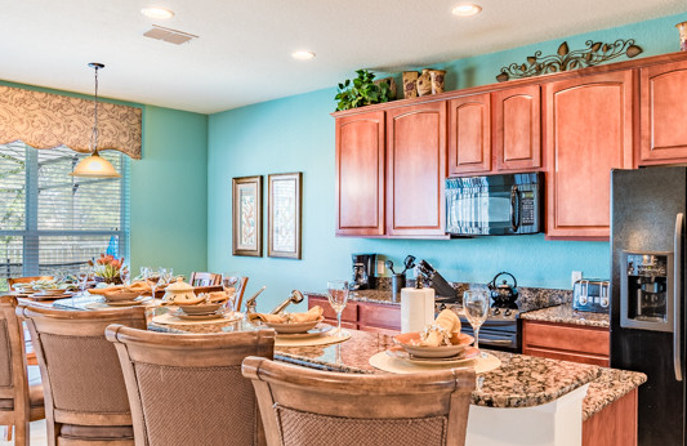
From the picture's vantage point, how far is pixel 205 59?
4.58 m

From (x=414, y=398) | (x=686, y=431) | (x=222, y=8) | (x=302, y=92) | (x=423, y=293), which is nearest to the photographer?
(x=414, y=398)

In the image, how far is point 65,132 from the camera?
568cm

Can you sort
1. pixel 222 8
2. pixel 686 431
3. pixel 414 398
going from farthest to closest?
1. pixel 222 8
2. pixel 686 431
3. pixel 414 398

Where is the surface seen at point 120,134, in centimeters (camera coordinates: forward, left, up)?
(601, 211, 85)

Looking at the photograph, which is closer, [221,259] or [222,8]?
[222,8]

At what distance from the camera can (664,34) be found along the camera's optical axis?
337cm

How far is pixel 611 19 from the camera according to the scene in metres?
3.44

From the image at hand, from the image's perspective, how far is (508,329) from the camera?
3350 millimetres

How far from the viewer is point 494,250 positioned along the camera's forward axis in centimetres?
419

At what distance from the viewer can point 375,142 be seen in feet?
14.9

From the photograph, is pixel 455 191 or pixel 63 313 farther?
pixel 455 191

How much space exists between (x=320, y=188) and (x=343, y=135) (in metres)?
0.79

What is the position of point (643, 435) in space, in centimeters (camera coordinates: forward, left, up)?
(278, -148, -105)

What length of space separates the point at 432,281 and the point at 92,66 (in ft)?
10.1

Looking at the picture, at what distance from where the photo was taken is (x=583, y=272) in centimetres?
366

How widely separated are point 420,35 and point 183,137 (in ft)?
11.3

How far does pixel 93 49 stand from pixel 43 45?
1.01 feet

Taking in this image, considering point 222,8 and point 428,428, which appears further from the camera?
point 222,8

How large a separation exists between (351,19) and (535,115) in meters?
1.27

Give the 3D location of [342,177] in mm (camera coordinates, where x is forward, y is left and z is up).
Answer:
(4854, -1, 370)

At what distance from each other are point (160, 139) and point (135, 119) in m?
0.32

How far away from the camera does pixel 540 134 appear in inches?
140
